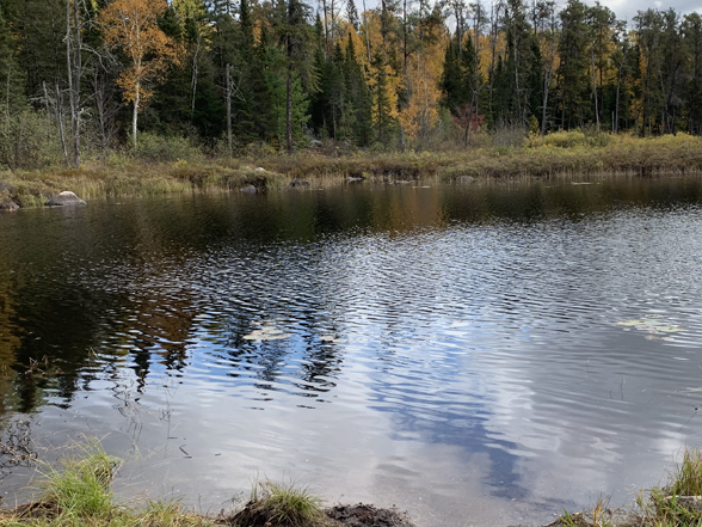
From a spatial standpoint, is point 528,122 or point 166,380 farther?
point 528,122

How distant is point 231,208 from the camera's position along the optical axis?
33.5 meters

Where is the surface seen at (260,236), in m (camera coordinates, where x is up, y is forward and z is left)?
(0.96, 23.58, 3.23)

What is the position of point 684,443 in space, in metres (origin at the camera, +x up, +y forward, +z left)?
(-1.80, 6.17, -3.35)

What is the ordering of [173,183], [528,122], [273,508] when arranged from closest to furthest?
[273,508] < [173,183] < [528,122]

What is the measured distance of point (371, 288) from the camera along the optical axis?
14.6m

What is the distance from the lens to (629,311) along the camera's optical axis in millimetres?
11305

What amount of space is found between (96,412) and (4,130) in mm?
36959

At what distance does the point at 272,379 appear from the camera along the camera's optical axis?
29.5ft

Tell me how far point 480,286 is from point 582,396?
21.7ft

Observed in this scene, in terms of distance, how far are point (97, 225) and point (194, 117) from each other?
108ft

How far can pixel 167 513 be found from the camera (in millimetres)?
4313

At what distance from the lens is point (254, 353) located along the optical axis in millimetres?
10271

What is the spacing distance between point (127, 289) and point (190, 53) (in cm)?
4777

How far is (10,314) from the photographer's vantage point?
12.8 meters

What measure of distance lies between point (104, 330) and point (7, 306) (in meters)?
3.05

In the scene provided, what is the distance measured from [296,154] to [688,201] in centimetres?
3273

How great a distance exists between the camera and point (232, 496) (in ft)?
18.4

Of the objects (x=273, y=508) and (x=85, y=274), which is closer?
(x=273, y=508)

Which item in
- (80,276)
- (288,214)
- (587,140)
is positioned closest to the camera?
(80,276)

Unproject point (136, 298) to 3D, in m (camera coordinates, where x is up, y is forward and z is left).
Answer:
(-0.78, 14.39, 4.69)

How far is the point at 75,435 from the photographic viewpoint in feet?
23.8

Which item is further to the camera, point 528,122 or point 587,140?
point 528,122
